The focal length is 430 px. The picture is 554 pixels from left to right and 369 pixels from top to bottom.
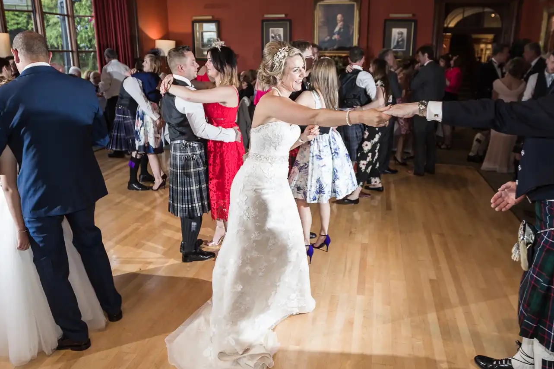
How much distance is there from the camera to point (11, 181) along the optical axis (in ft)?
7.63

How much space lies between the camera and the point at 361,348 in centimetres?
255

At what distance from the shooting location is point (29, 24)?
8235 millimetres

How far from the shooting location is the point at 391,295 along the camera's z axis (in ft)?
10.2

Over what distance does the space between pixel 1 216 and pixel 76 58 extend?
7741 mm

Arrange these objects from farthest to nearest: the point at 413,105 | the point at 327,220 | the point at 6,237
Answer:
the point at 327,220 → the point at 6,237 → the point at 413,105

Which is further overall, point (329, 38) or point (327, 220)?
point (329, 38)

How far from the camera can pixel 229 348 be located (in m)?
2.38

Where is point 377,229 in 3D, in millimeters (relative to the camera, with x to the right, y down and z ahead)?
(1039, 458, 4322)

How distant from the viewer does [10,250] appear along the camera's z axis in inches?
94.7

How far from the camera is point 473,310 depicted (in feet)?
9.42

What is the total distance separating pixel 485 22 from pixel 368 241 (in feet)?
36.9

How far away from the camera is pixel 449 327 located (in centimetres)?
271

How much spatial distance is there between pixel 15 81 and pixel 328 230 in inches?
113

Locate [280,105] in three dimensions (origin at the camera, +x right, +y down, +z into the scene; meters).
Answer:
(0.02, -0.41, 2.23)

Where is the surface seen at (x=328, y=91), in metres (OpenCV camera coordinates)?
(0.43, -0.75, 3.46)

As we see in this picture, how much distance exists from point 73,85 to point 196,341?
5.09ft

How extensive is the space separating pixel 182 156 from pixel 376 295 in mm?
1805

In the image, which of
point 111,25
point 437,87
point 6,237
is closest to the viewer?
point 6,237

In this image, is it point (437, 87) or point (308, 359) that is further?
point (437, 87)

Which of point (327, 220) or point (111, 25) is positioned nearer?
point (327, 220)

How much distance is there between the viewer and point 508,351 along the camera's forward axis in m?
2.45

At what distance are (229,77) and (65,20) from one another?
7255 mm
